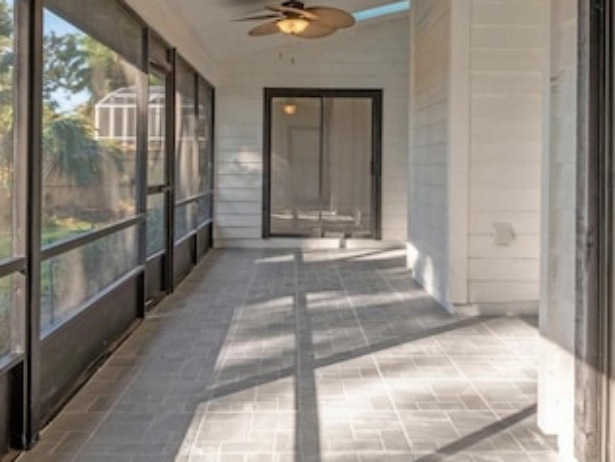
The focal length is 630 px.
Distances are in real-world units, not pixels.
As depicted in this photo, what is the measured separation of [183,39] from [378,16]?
10.7 ft

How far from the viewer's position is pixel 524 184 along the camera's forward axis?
527 centimetres

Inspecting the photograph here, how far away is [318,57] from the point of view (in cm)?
896

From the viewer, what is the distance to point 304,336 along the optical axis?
4562mm

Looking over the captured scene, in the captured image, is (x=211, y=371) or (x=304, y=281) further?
(x=304, y=281)

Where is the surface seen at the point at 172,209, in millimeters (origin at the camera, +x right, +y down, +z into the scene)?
(-1275, -210, 5937)

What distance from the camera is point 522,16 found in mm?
5104

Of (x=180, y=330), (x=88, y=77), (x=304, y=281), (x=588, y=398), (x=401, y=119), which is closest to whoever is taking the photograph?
(x=588, y=398)

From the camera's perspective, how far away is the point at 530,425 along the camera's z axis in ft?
9.87

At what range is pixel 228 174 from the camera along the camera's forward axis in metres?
9.20

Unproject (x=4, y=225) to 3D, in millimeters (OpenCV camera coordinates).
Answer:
(-1265, -28, 2633)

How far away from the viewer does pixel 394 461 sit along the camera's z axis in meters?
2.65

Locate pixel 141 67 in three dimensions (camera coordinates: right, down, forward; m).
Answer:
(-1.29, -1.27, 4.81)

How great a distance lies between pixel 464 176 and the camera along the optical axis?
5.27 meters

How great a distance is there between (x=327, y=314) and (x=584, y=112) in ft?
10.4

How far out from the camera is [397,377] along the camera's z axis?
3695 millimetres

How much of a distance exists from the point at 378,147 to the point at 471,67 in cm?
399

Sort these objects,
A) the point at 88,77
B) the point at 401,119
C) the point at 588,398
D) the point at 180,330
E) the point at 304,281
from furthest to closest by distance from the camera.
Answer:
1. the point at 401,119
2. the point at 304,281
3. the point at 180,330
4. the point at 88,77
5. the point at 588,398

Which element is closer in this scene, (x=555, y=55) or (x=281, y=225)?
(x=555, y=55)

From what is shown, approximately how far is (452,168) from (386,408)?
2.62m

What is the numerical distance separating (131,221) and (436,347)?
2.36 m

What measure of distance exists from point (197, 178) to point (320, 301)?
2941 mm

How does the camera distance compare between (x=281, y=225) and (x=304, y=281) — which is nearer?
(x=304, y=281)
